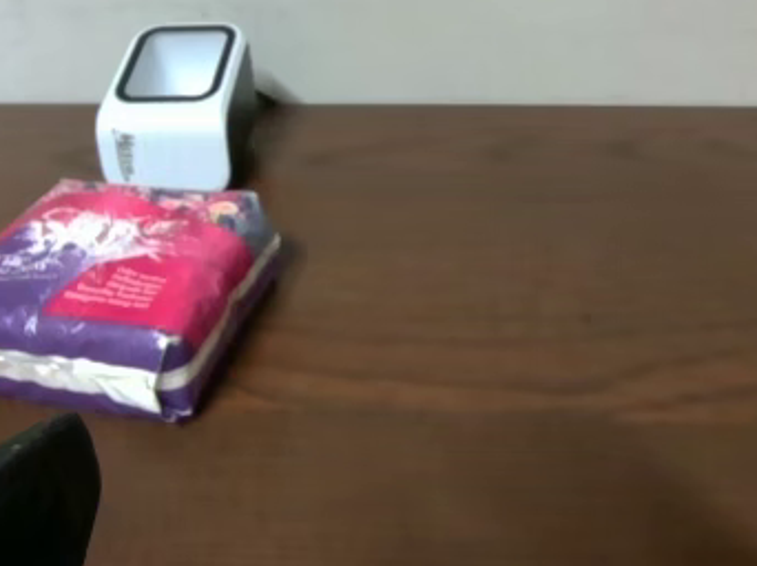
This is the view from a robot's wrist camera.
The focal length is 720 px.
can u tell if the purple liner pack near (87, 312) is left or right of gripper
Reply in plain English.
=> To reach the purple liner pack near (87, 312), the hand has to go left.
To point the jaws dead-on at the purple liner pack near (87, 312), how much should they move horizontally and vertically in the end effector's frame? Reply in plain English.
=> The in-plane displacement from the gripper axis to the purple liner pack near (87, 312) amounts to 14.9 centimetres left and 9.2 centimetres down.
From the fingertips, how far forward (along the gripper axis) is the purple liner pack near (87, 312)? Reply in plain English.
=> The axial distance from the jaws to the purple liner pack near (87, 312) is 17.9 centimetres.
